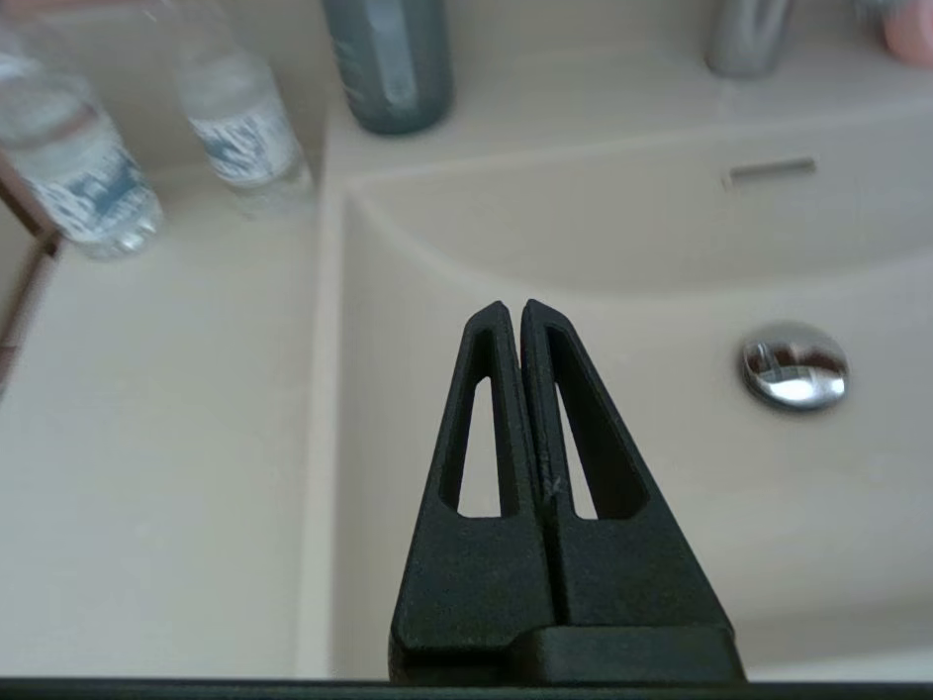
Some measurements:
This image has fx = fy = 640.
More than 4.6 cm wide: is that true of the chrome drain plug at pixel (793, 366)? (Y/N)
Y
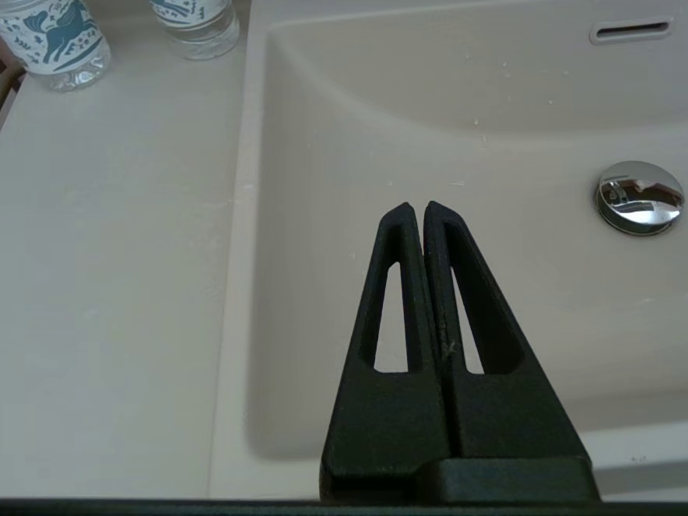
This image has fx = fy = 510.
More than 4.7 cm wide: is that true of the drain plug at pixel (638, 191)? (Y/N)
Y
